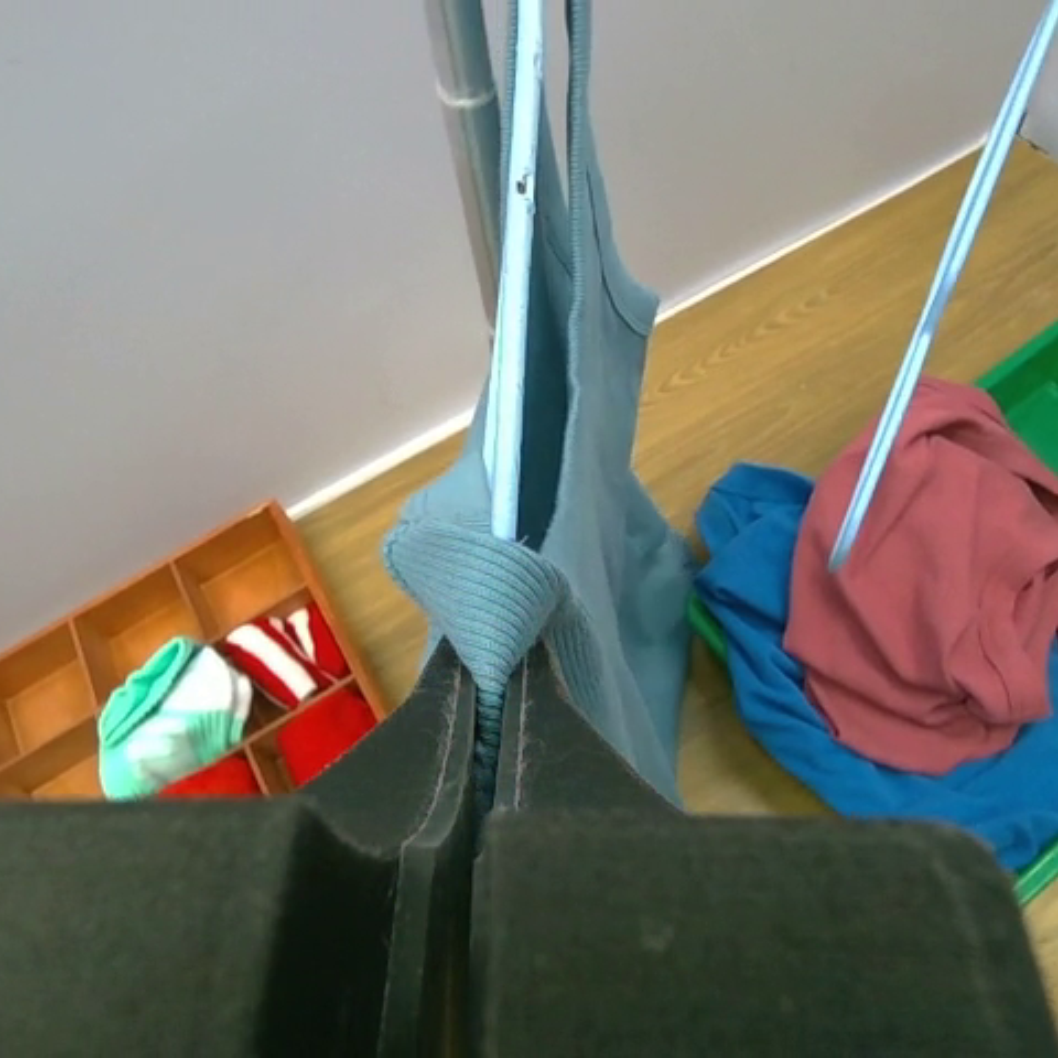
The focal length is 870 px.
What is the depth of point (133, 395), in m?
0.557
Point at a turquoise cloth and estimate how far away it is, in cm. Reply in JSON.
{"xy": [173, 717], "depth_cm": 54.8}
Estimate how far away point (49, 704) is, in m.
0.642
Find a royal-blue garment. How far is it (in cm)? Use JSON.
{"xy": [1021, 794], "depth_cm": 47.2}
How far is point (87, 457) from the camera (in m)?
0.573
